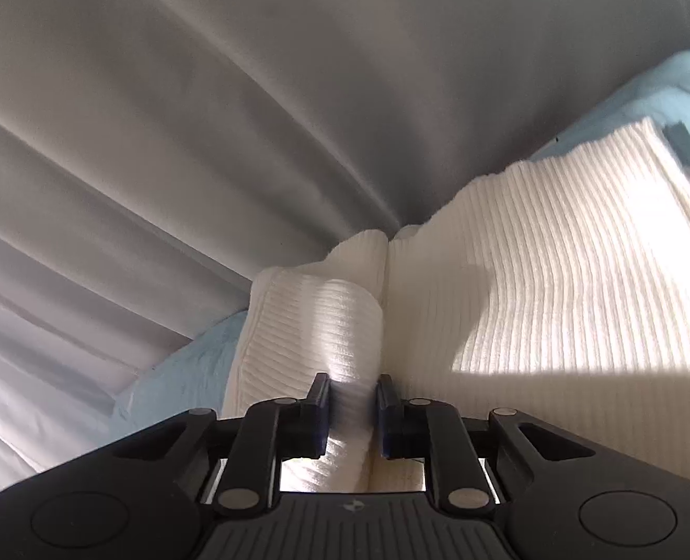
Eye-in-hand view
Input: Can you estimate how far pixel (476, 165) is from pixel (141, 121)?
A. 56.4 cm
B. 28.0 cm
Output: B
Input: Can you estimate how far pixel (253, 10) is from pixel (640, 234)?
A. 43.1 cm
B. 74.0 cm
C. 25.1 cm
D. 127.1 cm
Output: C
Input: Can you estimate how far pixel (368, 125) is from pixel (392, 158)?
A. 5.5 cm
B. 3.8 cm
Output: B
